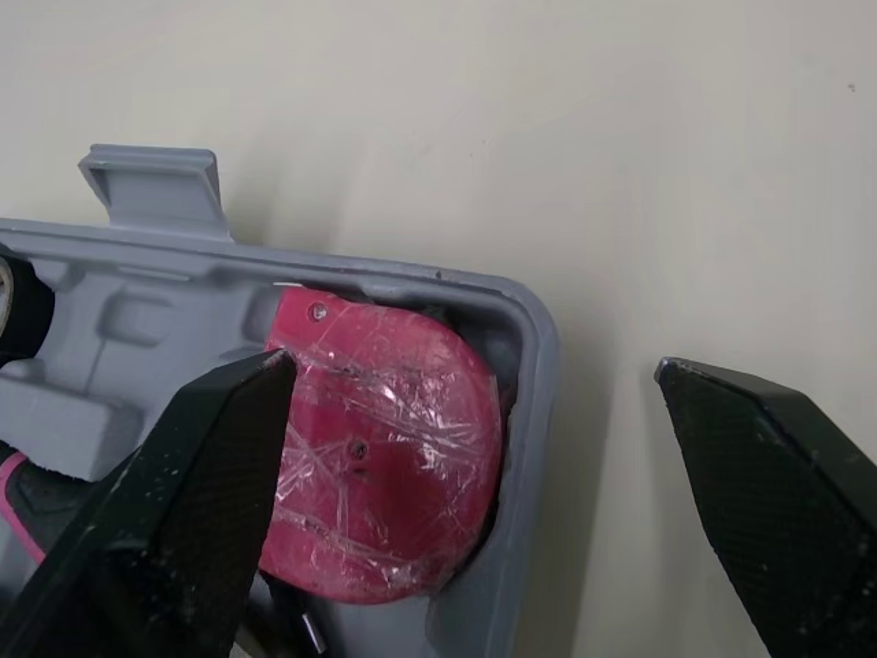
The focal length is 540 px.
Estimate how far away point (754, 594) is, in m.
0.073
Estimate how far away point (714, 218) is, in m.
0.109
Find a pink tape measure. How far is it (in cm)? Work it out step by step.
Pixel: (384, 454)
Edges: (379, 604), (387, 307)
Size in pixels = √((387 − 379)² + (604 − 307)²) = 297 px
Actual size ≈ 5.5 cm
Depth = focal length × actual size ÷ size in pixels = 540 × 5.5 ÷ 297 = 10.0 cm
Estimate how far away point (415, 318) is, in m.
0.106
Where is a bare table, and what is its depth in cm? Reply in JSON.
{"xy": [550, 111], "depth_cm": 12.8}
